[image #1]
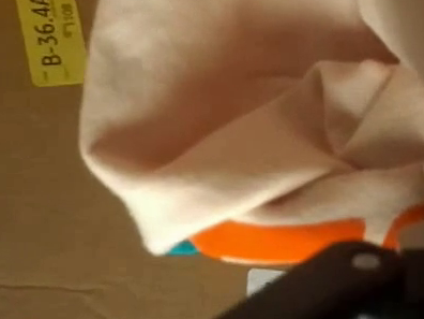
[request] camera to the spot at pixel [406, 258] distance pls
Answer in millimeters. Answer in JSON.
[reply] {"value_mm": 124}
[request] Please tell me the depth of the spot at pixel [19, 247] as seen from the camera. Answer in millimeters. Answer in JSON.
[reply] {"value_mm": 342}
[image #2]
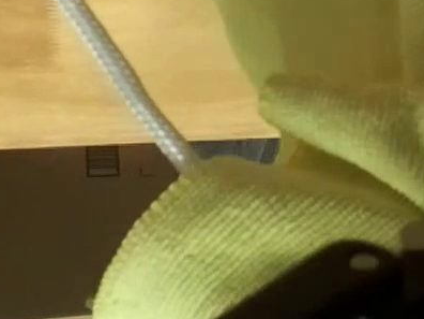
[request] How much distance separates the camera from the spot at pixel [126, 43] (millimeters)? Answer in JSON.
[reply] {"value_mm": 459}
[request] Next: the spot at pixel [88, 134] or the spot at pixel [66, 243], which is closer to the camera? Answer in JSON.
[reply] {"value": "spot at pixel [88, 134]"}
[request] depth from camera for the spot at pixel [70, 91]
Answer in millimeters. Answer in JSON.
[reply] {"value_mm": 486}
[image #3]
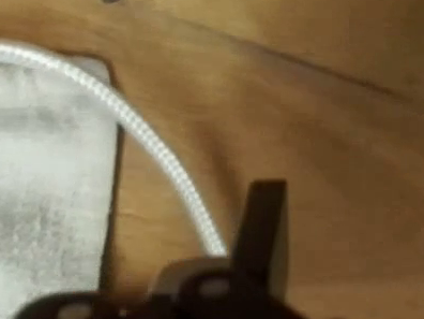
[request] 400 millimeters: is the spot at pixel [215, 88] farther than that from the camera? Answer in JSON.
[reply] {"value": false}
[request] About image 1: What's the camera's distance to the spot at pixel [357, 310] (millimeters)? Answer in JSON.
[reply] {"value_mm": 116}
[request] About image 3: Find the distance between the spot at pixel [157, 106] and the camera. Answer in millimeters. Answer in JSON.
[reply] {"value_mm": 255}
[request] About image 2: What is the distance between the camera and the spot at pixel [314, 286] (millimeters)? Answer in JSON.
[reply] {"value_mm": 115}
